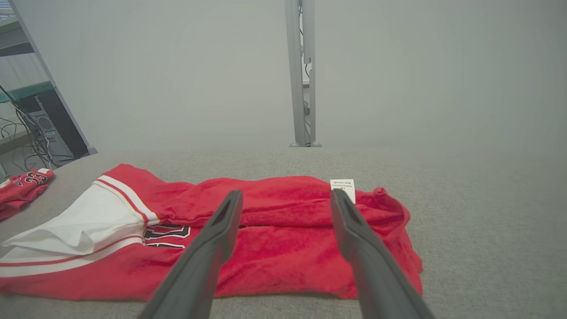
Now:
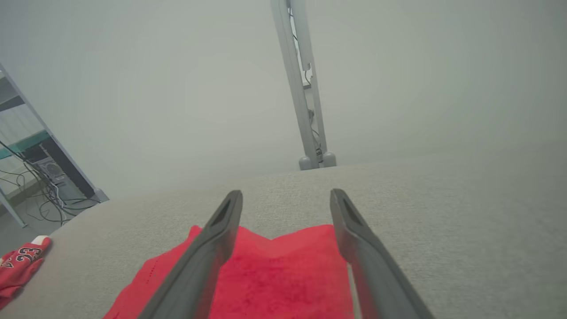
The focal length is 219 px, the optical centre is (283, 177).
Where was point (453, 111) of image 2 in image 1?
[428, 121]
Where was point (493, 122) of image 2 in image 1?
[460, 137]
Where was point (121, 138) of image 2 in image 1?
[124, 100]
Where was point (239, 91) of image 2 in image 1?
[244, 73]
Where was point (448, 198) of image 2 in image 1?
[396, 173]
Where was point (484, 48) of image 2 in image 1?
[460, 71]
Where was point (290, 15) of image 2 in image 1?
[300, 12]
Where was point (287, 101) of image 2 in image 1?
[286, 89]
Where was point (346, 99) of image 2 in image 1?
[338, 96]
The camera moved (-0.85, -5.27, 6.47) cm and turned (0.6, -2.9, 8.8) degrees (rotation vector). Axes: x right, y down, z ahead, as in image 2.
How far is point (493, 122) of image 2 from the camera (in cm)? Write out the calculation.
In image 1: (460, 137)
Lens distortion: too large to triangulate
Depth by eye ≈ 54.5 cm
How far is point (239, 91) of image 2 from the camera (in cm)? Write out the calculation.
In image 1: (244, 73)
Lens distortion: small
Without the rotation = (244, 73) rotated by (-0.6, 2.9, -8.8) degrees = (240, 83)
Parallax in y = 83 - 91 = -8 px, too small to triangulate
Depth by eye ≈ 62.2 cm
